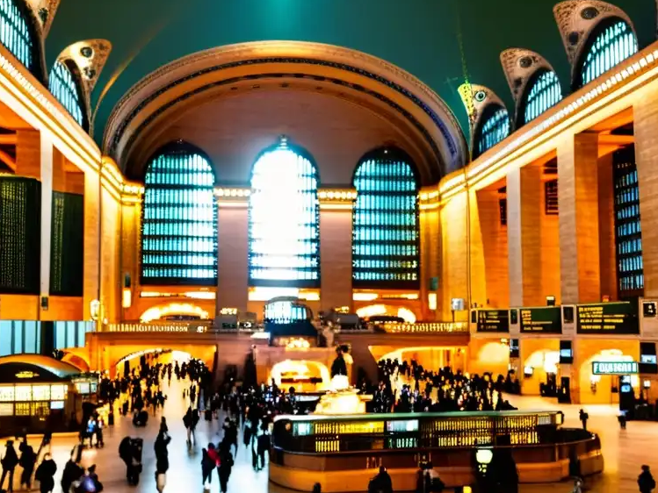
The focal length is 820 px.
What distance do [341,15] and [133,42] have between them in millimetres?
9900

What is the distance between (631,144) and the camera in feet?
123

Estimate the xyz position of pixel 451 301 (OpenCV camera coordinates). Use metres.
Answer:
(6.66, 2.97, 44.60)

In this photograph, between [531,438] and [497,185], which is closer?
[531,438]

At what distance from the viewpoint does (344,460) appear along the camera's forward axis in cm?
1535

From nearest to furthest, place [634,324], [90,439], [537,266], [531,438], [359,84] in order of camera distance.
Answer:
[531,438]
[90,439]
[634,324]
[537,266]
[359,84]

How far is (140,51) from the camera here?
129ft

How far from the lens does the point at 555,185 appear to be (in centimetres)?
4248

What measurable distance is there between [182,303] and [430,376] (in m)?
19.7

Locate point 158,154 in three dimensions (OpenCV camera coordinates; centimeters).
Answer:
(-1115, -601, 5400)

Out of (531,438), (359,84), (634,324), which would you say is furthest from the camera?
(359,84)

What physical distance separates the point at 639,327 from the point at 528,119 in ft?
47.8

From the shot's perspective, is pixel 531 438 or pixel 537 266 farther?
pixel 537 266

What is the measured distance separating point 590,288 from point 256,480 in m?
19.8

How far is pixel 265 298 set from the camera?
177ft

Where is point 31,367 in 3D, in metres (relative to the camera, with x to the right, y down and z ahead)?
(-8.28, 3.38, 23.14)

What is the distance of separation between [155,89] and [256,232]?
12702mm

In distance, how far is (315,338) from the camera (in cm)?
3875

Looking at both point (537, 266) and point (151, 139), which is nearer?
point (537, 266)

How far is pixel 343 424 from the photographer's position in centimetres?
1605

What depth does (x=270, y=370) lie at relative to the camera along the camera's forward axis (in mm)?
37965

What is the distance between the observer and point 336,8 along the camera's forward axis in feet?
127

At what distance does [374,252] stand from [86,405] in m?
33.6
